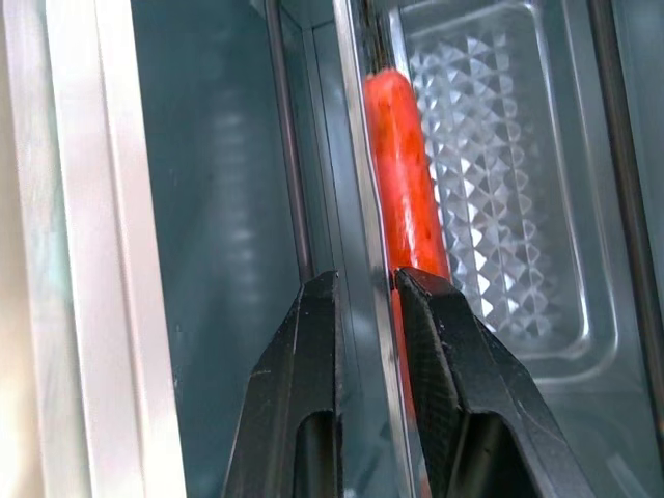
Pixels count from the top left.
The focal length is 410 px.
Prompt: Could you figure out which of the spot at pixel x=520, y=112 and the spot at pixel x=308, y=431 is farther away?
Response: spot at pixel x=520, y=112

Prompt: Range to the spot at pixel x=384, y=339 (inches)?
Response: 3.9

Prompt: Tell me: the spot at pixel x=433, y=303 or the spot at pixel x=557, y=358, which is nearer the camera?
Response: spot at pixel x=433, y=303

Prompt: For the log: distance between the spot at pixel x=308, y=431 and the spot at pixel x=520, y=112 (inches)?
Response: 11.1

